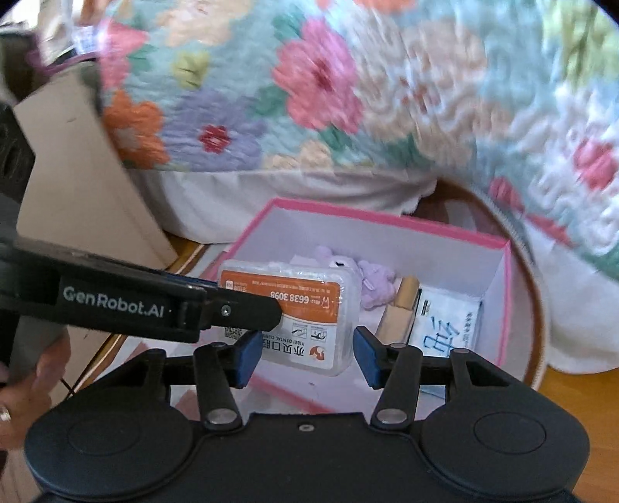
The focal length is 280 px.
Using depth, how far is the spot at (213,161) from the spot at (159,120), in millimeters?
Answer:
Just about 108 mm.
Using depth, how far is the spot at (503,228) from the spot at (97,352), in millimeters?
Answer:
Just about 595 mm.
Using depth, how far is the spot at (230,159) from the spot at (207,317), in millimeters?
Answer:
Just about 353 mm.
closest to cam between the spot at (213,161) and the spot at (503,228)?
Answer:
The spot at (503,228) sits closer.
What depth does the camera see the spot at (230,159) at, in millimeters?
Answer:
Roughly 390 mm.
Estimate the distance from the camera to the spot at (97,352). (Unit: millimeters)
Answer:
382 mm.
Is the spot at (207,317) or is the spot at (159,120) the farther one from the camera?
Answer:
the spot at (159,120)
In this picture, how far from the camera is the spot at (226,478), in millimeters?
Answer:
The spot at (226,478) sits about 40 mm away.
